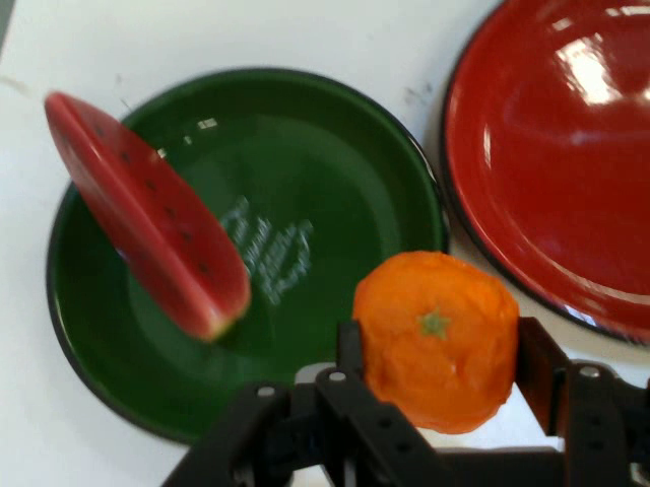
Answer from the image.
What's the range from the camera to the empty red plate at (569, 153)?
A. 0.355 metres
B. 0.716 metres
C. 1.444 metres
A

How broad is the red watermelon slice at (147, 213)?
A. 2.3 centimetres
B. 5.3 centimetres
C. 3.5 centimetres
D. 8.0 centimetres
B

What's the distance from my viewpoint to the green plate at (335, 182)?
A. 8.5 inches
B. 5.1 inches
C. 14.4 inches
C

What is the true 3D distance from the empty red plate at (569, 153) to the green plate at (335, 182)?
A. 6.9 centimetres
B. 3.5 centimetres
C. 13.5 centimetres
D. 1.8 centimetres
C

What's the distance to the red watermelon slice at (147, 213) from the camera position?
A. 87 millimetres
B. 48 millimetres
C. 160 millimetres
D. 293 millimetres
D

